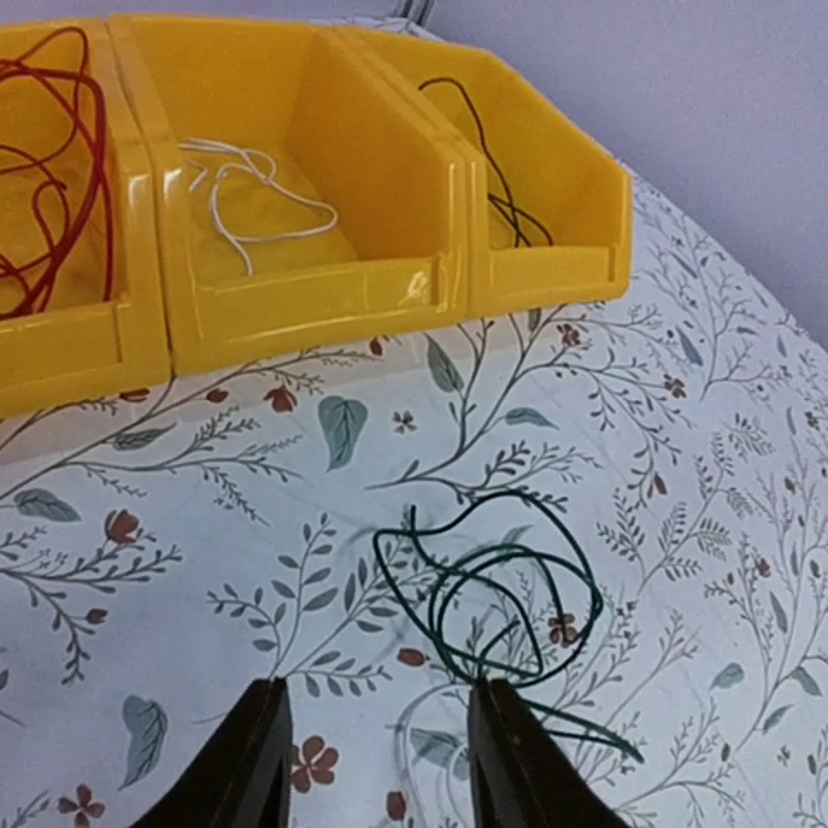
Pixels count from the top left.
Starting from the middle of the photo, should the arm slide left or right to avoid the end yellow bin at (563, 176)?
(A) left
(B) right
(A)

To centre the end yellow bin at (563, 176) in the frame, would a left or right pan of the camera help?
(A) right
(B) left
(A)

Between the yellow plastic bin at (283, 90) and the image centre, which has the smaller pixel x-coordinate, the centre or the object?
(A) the centre
(B) the object
(B)

If the left half of the photo were blacked out, could you still see the part of the yellow plastic bin at (283, 90)?
(A) no
(B) yes
(A)

